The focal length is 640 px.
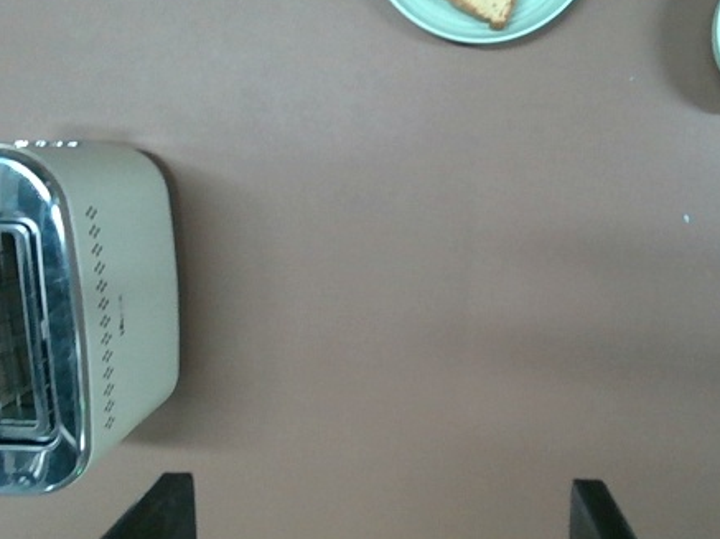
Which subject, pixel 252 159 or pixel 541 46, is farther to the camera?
pixel 252 159

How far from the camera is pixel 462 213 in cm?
57.4

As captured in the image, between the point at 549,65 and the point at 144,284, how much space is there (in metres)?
0.388

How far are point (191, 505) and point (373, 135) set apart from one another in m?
0.455

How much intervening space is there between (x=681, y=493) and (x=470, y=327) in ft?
0.882

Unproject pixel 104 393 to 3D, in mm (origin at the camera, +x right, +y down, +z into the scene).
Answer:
(-187, 91, 489)

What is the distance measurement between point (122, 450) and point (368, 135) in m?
0.400

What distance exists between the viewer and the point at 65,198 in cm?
44.5

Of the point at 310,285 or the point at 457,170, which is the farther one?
the point at 310,285

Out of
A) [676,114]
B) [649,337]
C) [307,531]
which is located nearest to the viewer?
[676,114]

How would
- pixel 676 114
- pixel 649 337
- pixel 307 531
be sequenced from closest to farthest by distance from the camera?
pixel 676 114, pixel 649 337, pixel 307 531

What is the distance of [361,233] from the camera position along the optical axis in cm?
59.0

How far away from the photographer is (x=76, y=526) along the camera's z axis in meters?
0.691

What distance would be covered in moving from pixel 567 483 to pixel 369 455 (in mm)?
197

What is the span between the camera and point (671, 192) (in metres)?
0.544

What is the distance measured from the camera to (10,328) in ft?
1.534

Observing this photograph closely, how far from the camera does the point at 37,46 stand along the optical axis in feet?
1.964

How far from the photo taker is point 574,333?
1.904 feet

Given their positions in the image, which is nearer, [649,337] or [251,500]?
[649,337]

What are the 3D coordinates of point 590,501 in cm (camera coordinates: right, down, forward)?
(5.0, 5.0, 13.2)

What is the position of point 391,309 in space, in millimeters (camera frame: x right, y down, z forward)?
(30, 37, 601)

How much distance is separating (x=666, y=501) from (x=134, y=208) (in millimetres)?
559

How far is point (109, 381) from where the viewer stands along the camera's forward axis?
1.627ft
